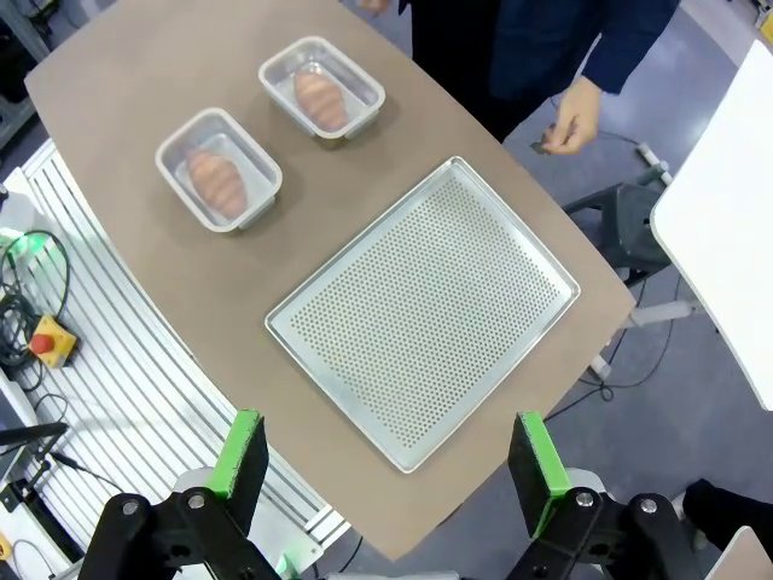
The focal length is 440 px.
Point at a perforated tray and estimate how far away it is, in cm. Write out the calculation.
Location: (408, 326)
Edges: (333, 399), (523, 223)
Size in pixels = √((523 − 333)² + (399 − 223)²) = 259 px
True size ≈ 40.6 cm
Depth = focal length × true size / size in pixels = 440 × 40.6 / 259 = 69.0 cm
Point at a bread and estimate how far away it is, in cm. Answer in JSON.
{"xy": [215, 178], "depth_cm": 59.9}
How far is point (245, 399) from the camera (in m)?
0.599
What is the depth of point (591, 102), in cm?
63.1
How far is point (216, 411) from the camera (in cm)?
72.1
